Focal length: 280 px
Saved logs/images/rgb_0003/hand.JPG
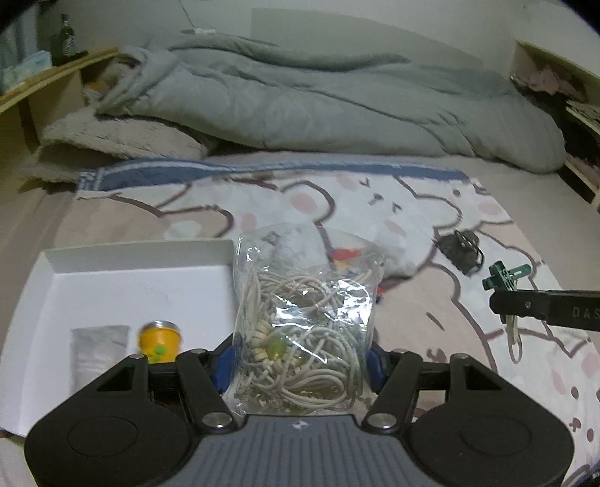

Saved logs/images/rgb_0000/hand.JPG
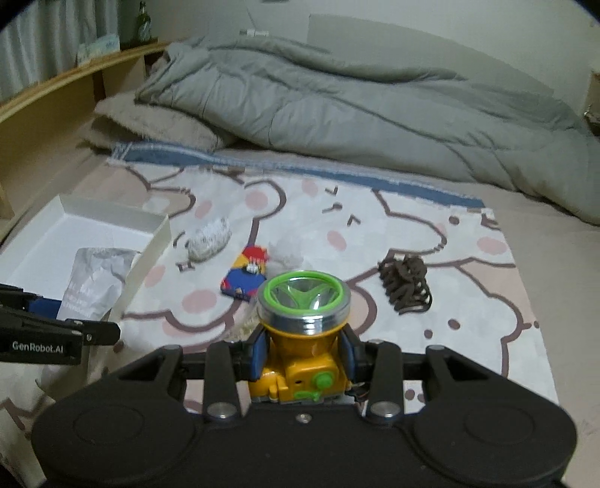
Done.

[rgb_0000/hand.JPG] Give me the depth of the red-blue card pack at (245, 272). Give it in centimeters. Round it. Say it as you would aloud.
Thirty-seven centimetres.
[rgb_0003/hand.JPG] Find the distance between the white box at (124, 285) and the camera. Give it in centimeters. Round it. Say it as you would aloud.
Thirty-two centimetres.
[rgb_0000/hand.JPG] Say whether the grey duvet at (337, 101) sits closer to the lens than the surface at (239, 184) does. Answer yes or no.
No.
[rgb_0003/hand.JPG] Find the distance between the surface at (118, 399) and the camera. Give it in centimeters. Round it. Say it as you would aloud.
Six centimetres.
